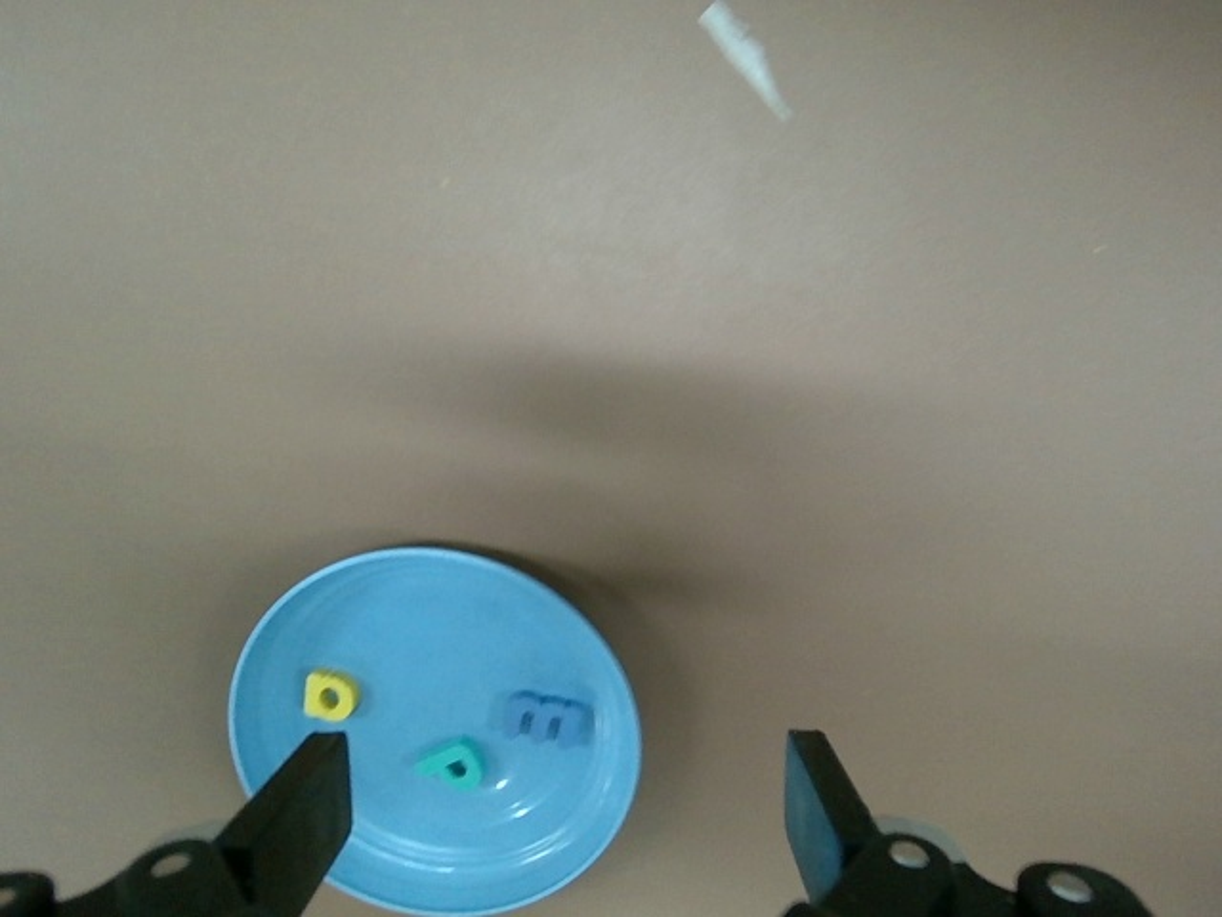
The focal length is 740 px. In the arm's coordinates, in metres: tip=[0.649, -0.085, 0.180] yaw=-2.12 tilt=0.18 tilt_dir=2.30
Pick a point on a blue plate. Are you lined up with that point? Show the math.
Blue plate: at (493, 730)
Spot straight below the gripper: (615, 497)
Offset right in the image ≈ -0.062 m
Offset up in the image ≈ -0.120 m
Image right, in the arm's axes = (cos(yaw), sin(yaw)) = (cos(-2.12), sin(-2.12)) = (-0.522, -0.853)
Image up, in the arm's axes = (-sin(yaw), cos(yaw)) = (0.853, -0.522)
Move = offset right × image right + offset up × image up = -0.062 × (-0.522, -0.853) + (-0.120) × (0.853, -0.522) = (-0.070, 0.116) m
Goal = tip + move = (0.649, -0.085) + (-0.070, 0.116) = (0.579, 0.031) m
Length of the move = √((-0.070)² + 0.116²) = 0.135 m
Lined up (within 0.02 m)? 0.135 ≥ 0.02, so no
